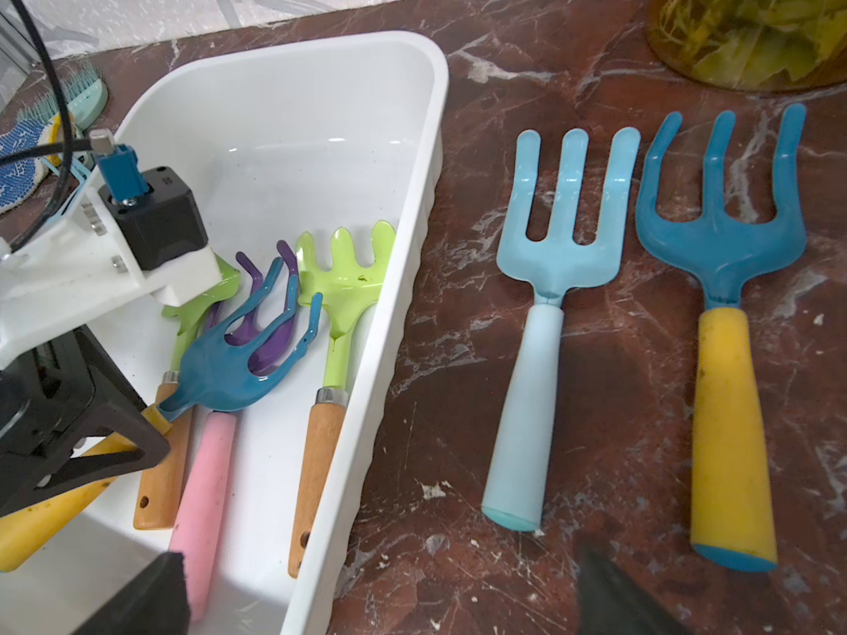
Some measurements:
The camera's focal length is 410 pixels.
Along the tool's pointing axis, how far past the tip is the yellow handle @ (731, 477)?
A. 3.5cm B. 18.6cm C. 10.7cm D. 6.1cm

D. 6.1cm

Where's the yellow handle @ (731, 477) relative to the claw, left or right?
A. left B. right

B. right

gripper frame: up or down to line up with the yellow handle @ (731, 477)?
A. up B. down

B. down

